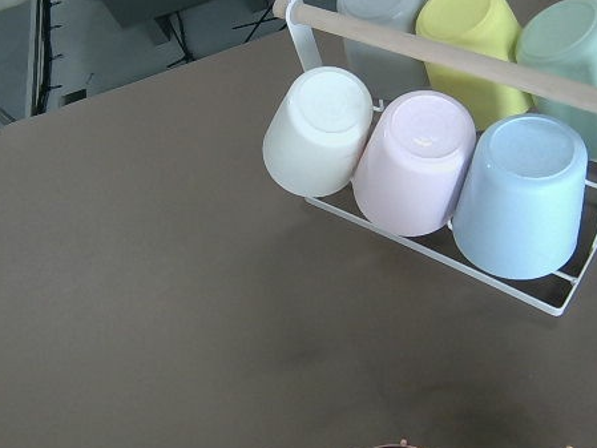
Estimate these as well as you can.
Query: whats closer to the camera the spot at pixel (x=89, y=436) or the spot at pixel (x=61, y=181)
Result: The spot at pixel (x=89, y=436), it seems.
Query: depth check: the spot at pixel (x=552, y=216) beyond the spot at pixel (x=136, y=297)? True or false?
Result: False.
Query: Determine the distance from the spot at pixel (x=136, y=297) to the spot at pixel (x=122, y=212). No need to be exact.
Result: My estimate is 9 centimeters.
Query: How far is the spot at pixel (x=122, y=212) from me, looking through this camera? No need to be exact.
Result: Looks like 61 centimeters.
Query: What distance is the spot at pixel (x=269, y=359) from the camera at? No need to be exact.
Result: I'd estimate 51 centimeters.
Query: Please report the distance between the lens and the spot at pixel (x=269, y=395). No need to be exact.
Result: Estimated at 50 centimeters.
Query: I'm wondering how far the spot at pixel (x=89, y=436) is from the spot at pixel (x=269, y=395). No need to be exact.
Result: They're about 16 centimeters apart.
